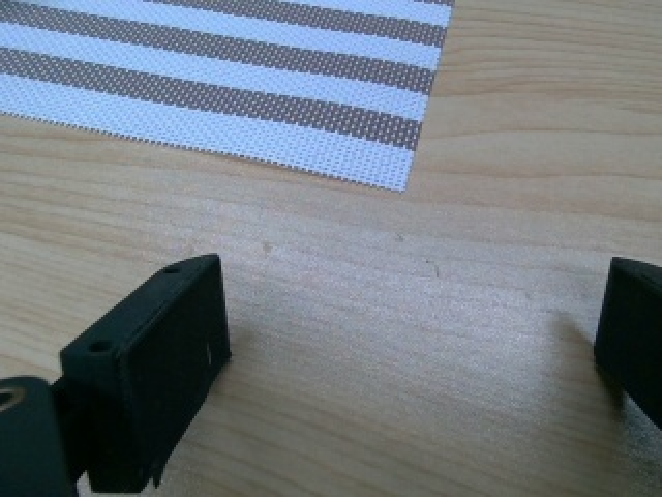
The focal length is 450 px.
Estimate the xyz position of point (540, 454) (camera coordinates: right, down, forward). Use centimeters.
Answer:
(4.3, 4.2, 8.8)

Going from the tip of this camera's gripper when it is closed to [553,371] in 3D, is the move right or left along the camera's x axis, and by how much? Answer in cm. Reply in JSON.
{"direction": "right", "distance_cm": 3.0}

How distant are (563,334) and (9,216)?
14.5 cm

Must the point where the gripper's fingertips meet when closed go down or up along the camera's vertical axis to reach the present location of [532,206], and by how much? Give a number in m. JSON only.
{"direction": "up", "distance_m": 0.018}

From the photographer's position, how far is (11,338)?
111 mm

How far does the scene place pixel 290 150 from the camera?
0.130m

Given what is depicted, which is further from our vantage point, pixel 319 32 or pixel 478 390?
pixel 319 32

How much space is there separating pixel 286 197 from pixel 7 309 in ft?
0.236

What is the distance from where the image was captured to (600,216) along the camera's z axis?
0.369 feet

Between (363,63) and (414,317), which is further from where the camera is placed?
(363,63)

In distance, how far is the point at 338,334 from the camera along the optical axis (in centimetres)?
10.4

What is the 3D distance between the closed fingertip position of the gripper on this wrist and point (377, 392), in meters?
0.030

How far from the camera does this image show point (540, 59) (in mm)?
141

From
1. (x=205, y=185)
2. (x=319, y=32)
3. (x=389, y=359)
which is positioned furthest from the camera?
(x=319, y=32)

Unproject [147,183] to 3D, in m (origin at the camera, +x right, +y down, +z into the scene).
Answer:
(-0.050, -0.018, 0.129)

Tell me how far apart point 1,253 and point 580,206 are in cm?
15.1

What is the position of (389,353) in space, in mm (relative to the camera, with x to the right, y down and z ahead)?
(14, 24, 101)

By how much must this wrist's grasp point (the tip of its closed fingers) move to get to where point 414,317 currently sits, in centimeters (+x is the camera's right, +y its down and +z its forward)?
(0.1, 1.0, -0.7)

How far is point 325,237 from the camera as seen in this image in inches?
4.58

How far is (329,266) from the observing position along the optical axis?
0.368ft

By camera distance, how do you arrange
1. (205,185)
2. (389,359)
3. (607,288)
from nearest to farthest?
(607,288) → (389,359) → (205,185)

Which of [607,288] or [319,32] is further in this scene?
[319,32]

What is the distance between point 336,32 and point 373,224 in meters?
0.077

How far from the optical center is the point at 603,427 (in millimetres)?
89

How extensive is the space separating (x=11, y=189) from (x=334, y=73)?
9.8 cm

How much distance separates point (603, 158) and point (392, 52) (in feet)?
0.241

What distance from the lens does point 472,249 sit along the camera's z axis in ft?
0.365
